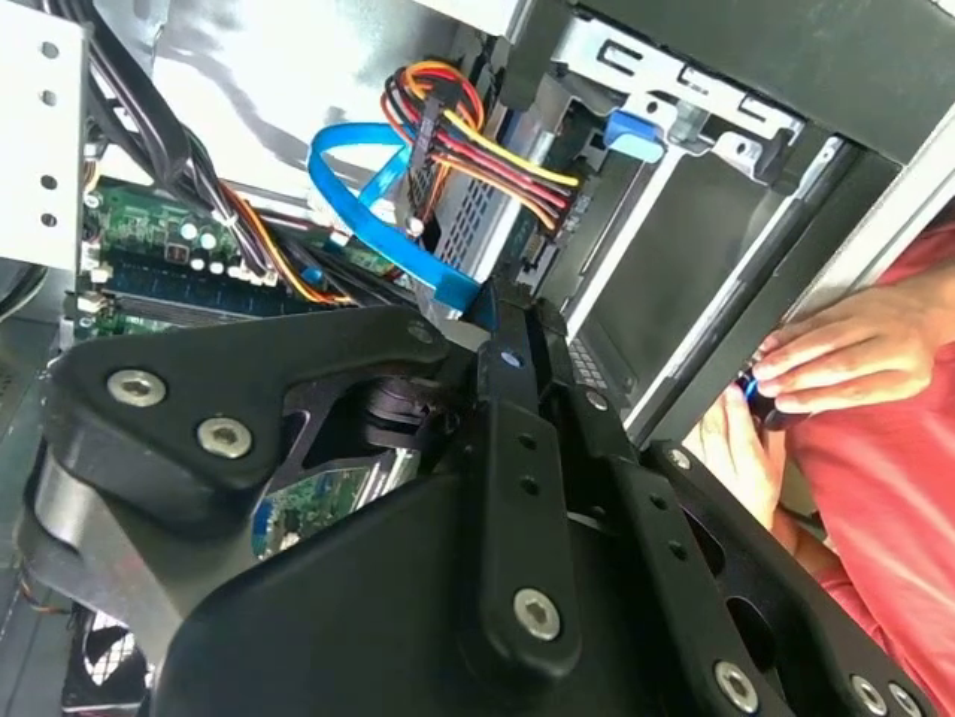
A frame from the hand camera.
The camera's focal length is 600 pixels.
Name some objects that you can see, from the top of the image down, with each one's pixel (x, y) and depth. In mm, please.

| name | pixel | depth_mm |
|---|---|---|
| black cable bundle | [129, 109] | 167 |
| multicolored power cable | [460, 144] | 170 |
| green circuit board | [129, 218] | 292 |
| black cable bundle | [30, 280] | 292 |
| black cable bundle | [364, 289] | 278 |
| green circuit board | [108, 323] | 324 |
| green circuit board | [285, 517] | 446 |

